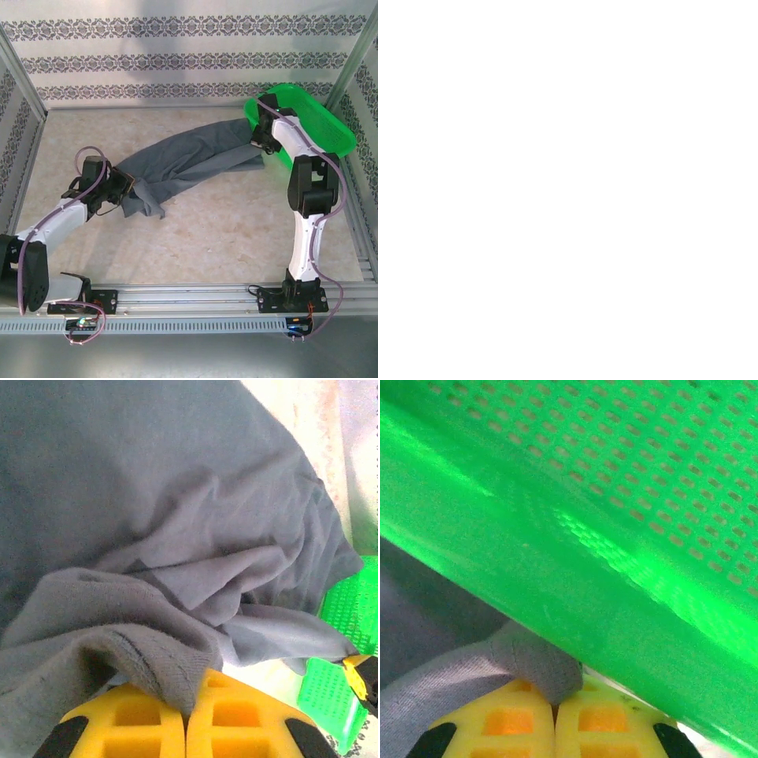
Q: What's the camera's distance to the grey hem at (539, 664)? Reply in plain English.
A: It's roughly 75 mm from the lens.
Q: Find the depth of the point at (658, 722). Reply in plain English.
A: Depth: 64 mm.
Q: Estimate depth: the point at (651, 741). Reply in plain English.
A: Depth: 57 mm.
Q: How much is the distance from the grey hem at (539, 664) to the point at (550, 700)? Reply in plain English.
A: Approximately 9 mm.
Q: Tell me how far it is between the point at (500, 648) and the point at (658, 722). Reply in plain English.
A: Best guess: 40 mm.
